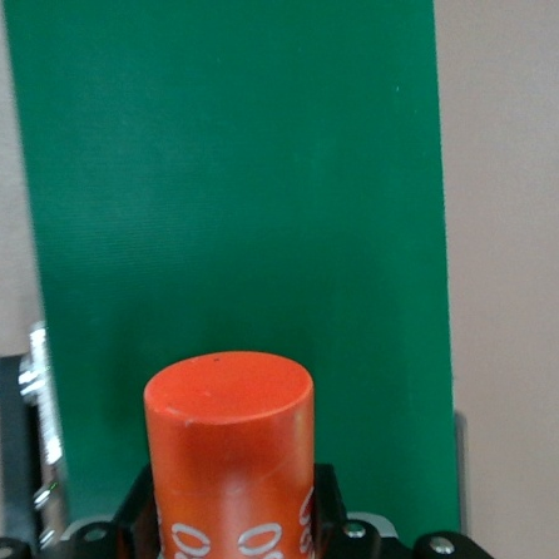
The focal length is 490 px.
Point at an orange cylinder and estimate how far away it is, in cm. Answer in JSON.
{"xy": [228, 414], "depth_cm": 11.3}
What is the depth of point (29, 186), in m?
0.154
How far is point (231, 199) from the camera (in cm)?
16.8
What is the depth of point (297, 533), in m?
0.127
